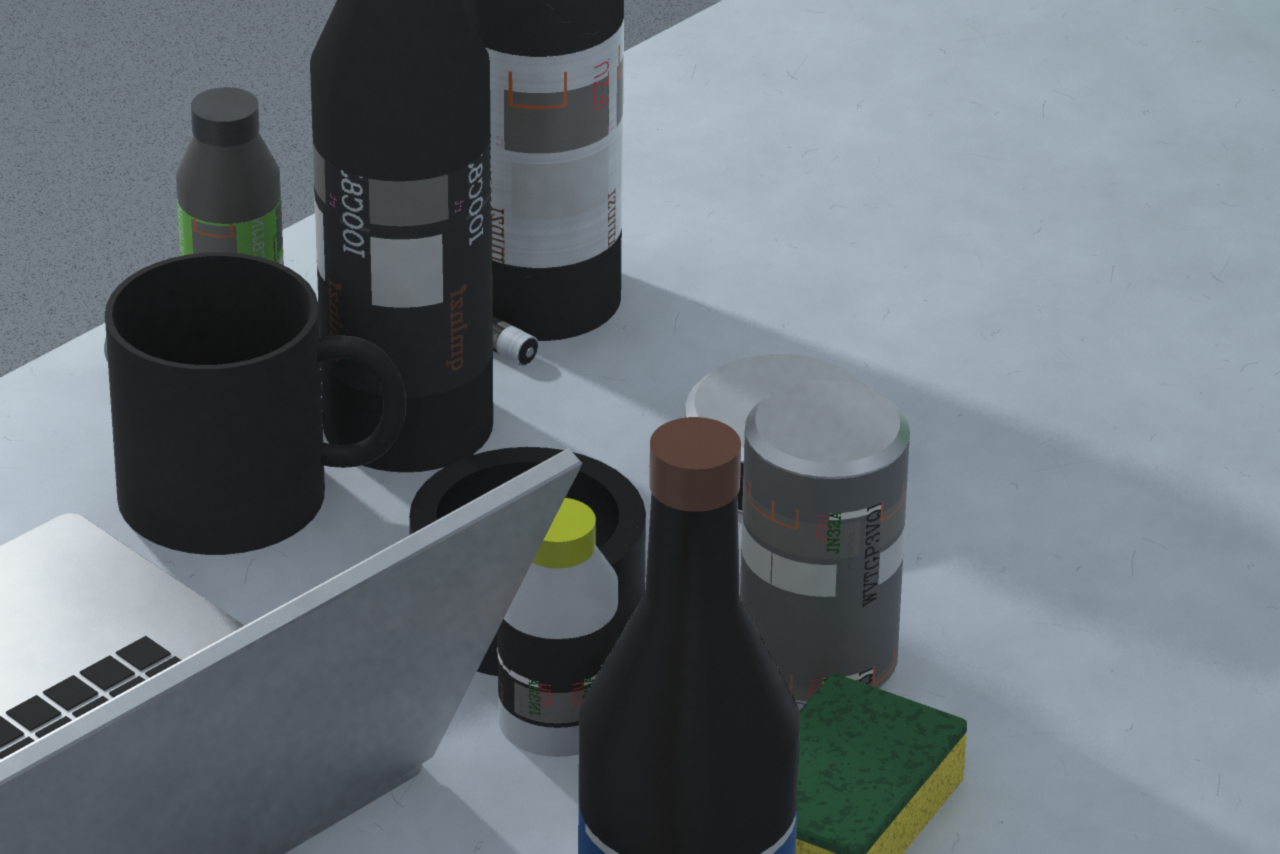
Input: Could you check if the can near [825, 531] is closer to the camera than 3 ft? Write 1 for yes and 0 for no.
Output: 0
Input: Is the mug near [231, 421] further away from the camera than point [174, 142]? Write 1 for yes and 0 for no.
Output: 0
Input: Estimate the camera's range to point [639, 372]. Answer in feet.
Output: 6.8 ft
